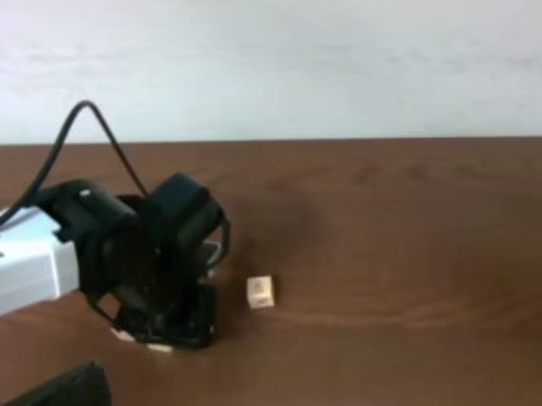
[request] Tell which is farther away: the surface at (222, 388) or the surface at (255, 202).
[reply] The surface at (255, 202).
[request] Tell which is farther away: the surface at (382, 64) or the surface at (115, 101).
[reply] The surface at (115, 101).
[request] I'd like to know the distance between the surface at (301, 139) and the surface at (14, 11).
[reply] 47 cm.
